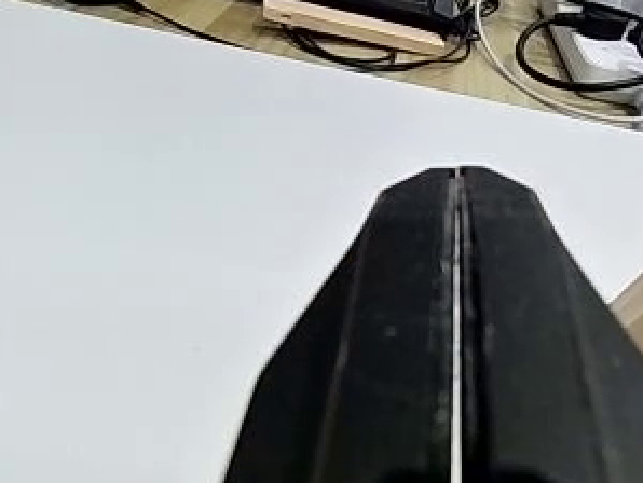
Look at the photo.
The point at (124, 50) or the point at (462, 11), farther from camera?
the point at (462, 11)

what depth is the point at (52, 382) at
about 23.3 cm

is the point at (14, 428) closer than 10 cm to the camera
no

Checking: how far is the point at (190, 249) from my camera right now?
about 28.7 cm

If I'm looking through this camera, how far away is the point at (55, 50)?
about 41.9 cm

Measure the straight-line distance from the point at (52, 382) to the point at (190, 249).
about 7.4 cm

Along the viewing direction, how far away is the point at (242, 456)?
about 6.2 cm

